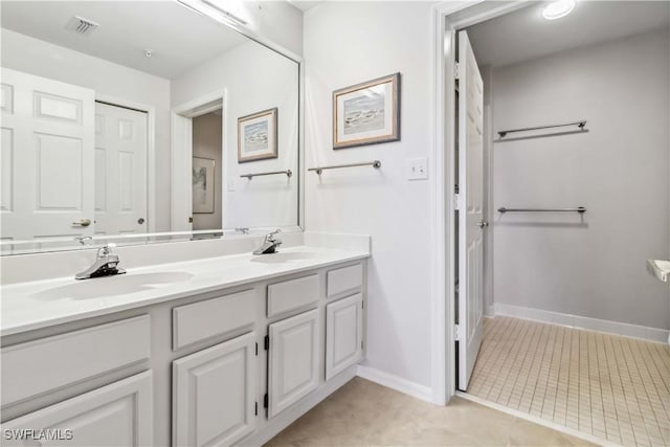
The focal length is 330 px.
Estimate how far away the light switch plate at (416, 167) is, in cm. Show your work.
Endpoints: (418, 158), (418, 180)
Real size ≈ 11.7 cm
Size in pixels = 180 - 158 = 22 px
Distance = focal length × real size / size in pixels = 330 × 11.7 / 22 = 175.5 cm
